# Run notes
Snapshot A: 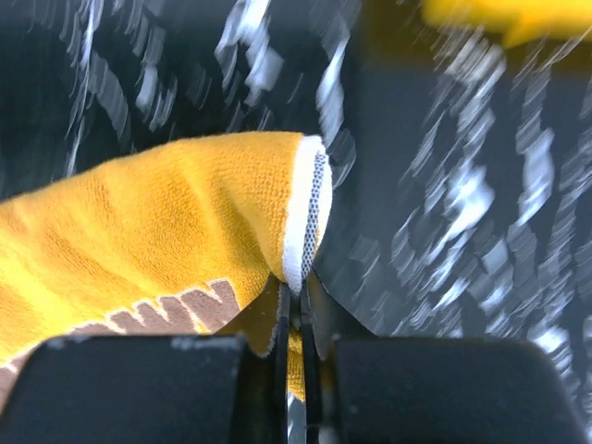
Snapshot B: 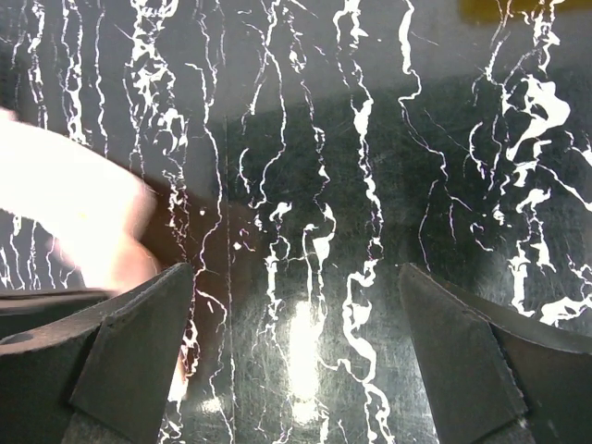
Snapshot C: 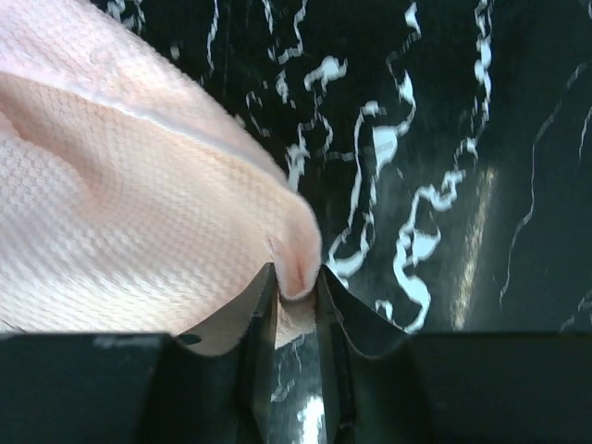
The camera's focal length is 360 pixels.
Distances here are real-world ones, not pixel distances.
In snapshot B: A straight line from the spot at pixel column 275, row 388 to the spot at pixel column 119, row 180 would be 257 millimeters long.
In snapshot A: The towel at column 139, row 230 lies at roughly 143 millimeters from the camera.
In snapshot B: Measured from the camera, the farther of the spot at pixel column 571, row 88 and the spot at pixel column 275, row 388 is the spot at pixel column 275, row 388.
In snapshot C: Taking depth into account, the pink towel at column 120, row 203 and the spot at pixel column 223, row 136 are 63 millimeters apart.
